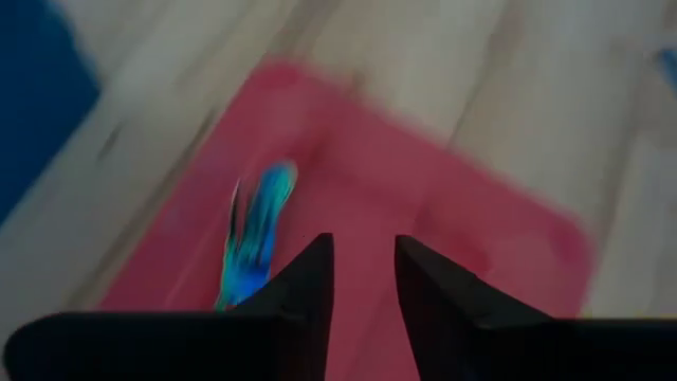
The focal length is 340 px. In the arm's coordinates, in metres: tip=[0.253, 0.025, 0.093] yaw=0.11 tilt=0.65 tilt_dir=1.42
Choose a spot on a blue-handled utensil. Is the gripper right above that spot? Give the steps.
Blue-handled utensil: at (254, 235)
Going straight down, the gripper lands at: (324, 271)
Gap right in the image ~ -0.042 m
Gap up in the image ~ 0.019 m
Image right, in the arm's axes = (cos(yaw), sin(yaw)) = (cos(0.11), sin(0.11)) = (0.994, 0.110)
Image up, in the arm's axes = (-sin(yaw), cos(yaw)) = (-0.110, 0.994)
Move = gap right * image right + gap up * image up = -0.042 * (0.994, 0.110) + 0.019 * (-0.110, 0.994) = (-0.044, 0.014) m
New position = tip + move = (0.253, 0.025) + (-0.044, 0.014) = (0.209, 0.039) m
Distance to move = sqrt((-0.044)**2 + 0.014**2) = 0.046 m
Lined up (within 0.02 m)? 0.046 >= 0.02, so no
